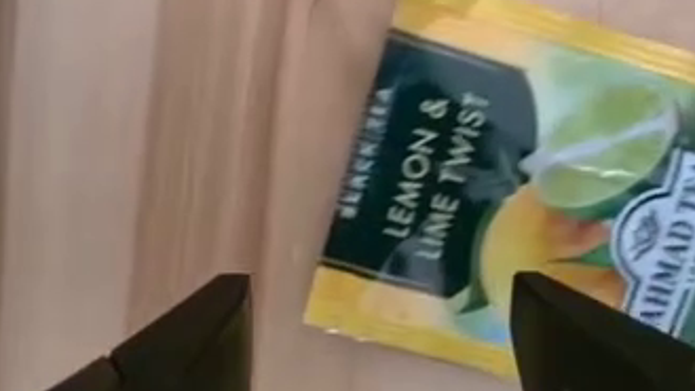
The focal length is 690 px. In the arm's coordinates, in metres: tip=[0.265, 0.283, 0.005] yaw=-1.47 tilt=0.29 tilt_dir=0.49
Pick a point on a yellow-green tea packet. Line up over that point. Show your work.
Yellow-green tea packet: at (556, 184)
Going straight down, the gripper lands at: (390, 283)
Offset right in the image: about 0.029 m
Offset up in the image: about 0.018 m
Image right, in the arm's axes = (cos(yaw), sin(yaw)) = (cos(-1.47), sin(-1.47)) = (0.101, -0.995)
Image up, in the arm's axes = (-sin(yaw), cos(yaw)) = (0.995, 0.101)
Move = offset right * image right + offset up * image up = 0.029 * (0.101, -0.995) + 0.018 * (0.995, 0.101) = (0.021, -0.027) m
Goal = tip + move = (0.265, 0.283) + (0.021, -0.027) = (0.286, 0.256) m
Length of the move = sqrt(0.021^2 + (-0.027)^2) = 0.034 m
Lined up already (within 0.02 m)? 0.034 >= 0.02, so no
